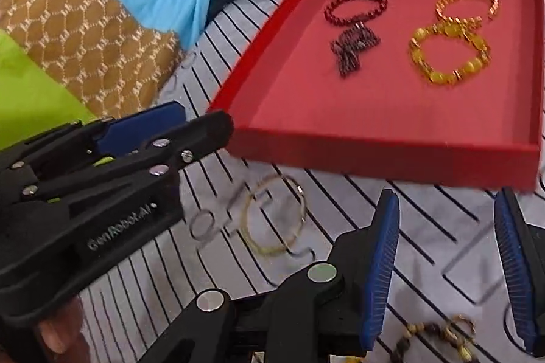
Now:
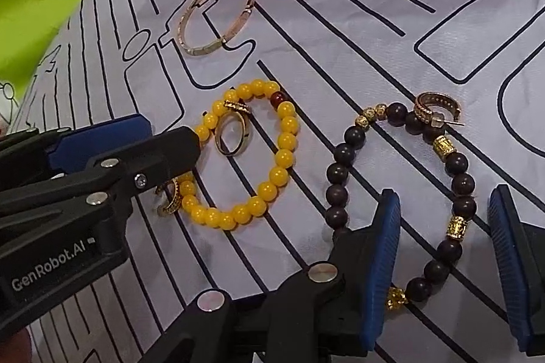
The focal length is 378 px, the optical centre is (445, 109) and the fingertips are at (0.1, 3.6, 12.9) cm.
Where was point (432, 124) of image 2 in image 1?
[457, 340]
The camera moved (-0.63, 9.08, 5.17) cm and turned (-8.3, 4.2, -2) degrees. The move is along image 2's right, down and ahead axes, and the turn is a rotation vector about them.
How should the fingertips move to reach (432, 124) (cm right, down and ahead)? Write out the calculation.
In image 1: (457, 340)
Lens distortion: too large to triangulate
Estimated depth: about 13.5 cm
Right of the camera = (x - centre x) * depth / focal length = (432 - 445) * 13.5 / 378 = -0.5 cm
Down from the camera = (y - centre y) * depth / focal length = (124 - 109) * 13.5 / 378 = 0.5 cm
From the fingertips = (right, down, depth) - fingertips = (-0.5, 0.5, 13.5) - (0.1, 3.6, 12.9) = (-0.6, -3.1, 0.6) cm
Between the fingers? no
